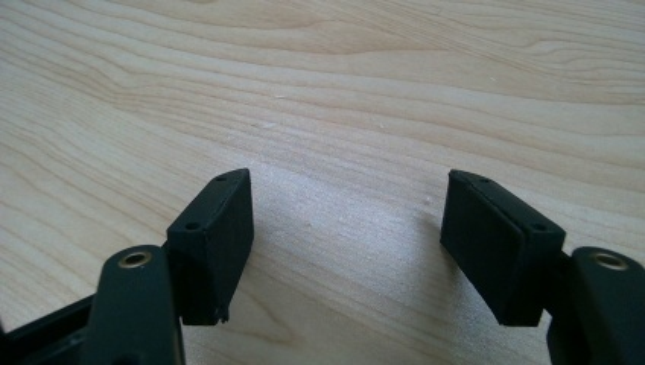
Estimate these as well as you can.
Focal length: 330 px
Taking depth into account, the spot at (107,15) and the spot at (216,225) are 15 cm apart.
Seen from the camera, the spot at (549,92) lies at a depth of 14 cm.
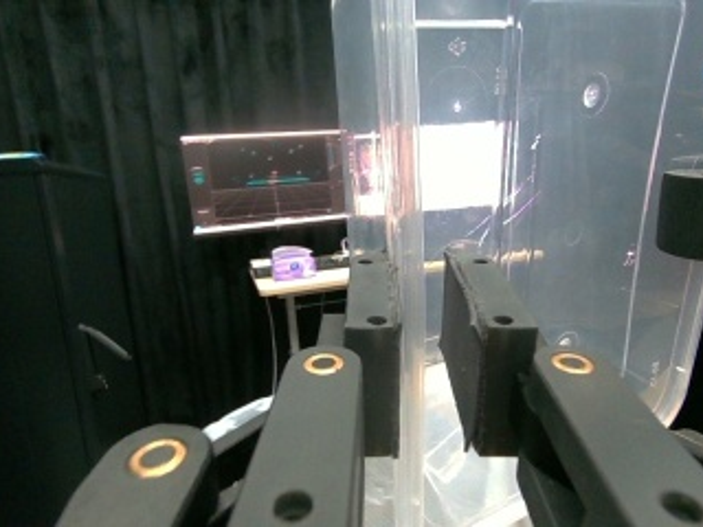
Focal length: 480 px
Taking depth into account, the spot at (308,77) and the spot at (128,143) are 75 cm apart.
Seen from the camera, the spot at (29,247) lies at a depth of 120 cm.
